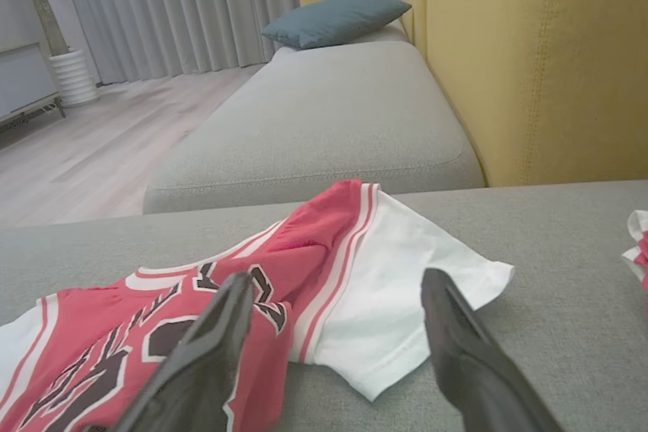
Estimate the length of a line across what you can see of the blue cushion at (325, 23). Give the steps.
Real span ≈ 52.5 cm
Edges: (273, 40), (400, 1)
Span in the image = √((400 − 273)² + (40 − 1)²) = 133 px
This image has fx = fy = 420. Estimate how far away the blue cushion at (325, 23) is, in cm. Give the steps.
Depth = focal length × real span / span in the image = 420 × 52.5 / 133 = 165.8 cm
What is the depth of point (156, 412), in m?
0.067
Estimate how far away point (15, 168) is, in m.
2.019
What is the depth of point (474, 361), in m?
0.080
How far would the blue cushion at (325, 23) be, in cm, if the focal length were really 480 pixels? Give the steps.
Depth = focal length × real span / span in the image = 480 × 52.5 / 133 = 189.5 cm
